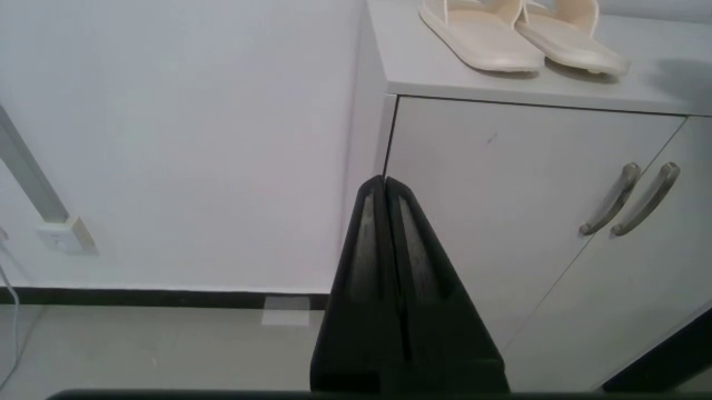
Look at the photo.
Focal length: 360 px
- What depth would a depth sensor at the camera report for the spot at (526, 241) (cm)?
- 33.1 cm
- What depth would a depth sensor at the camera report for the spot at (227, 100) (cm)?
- 48.9 cm
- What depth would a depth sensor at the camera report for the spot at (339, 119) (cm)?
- 51.3 cm
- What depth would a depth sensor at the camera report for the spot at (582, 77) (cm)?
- 24.5 cm
